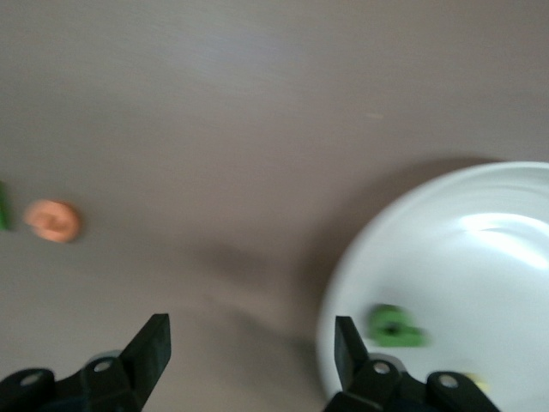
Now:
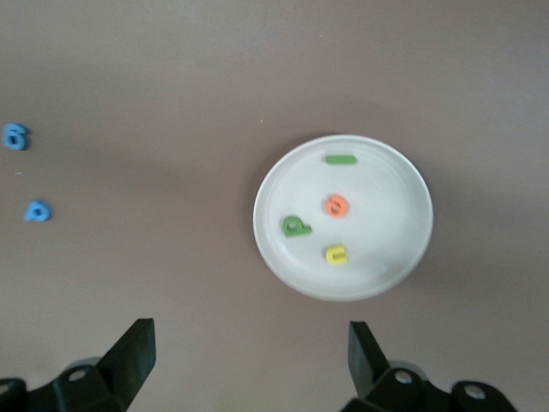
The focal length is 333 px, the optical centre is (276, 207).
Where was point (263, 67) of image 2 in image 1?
[397, 18]
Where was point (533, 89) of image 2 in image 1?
out of view
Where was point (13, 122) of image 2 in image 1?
out of view
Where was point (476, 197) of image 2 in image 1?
out of view
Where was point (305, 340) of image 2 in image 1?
out of view
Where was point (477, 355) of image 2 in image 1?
out of view
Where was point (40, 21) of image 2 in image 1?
out of view
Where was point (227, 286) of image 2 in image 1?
out of view
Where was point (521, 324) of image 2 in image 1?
out of view
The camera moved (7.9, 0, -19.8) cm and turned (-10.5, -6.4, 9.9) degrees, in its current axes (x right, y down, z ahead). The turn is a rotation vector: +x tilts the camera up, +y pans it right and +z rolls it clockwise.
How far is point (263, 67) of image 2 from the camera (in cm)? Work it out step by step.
In image 1: (397, 18)
Lens distortion: small
Corrected for the turn = (397, 18) rotated by (10.5, 6.4, -9.9) degrees = (415, -112)
Shift in y = -112 − 67 = -179 px
Pixels from centre = -112 − 207 = -319 px
Depth = (focal length × move down − pixels from centre × move ahead) ÷ shift = (333 × 0 − (-319) × (-19.8)) ÷ (-179) = (0 − 6316.2) ÷ (-179) = -6316.2 ÷ (-179) = 35.3 cm
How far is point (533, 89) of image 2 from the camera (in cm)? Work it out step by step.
In image 1: out of view, so can't triangulate
Depth ≈ 33.1 cm
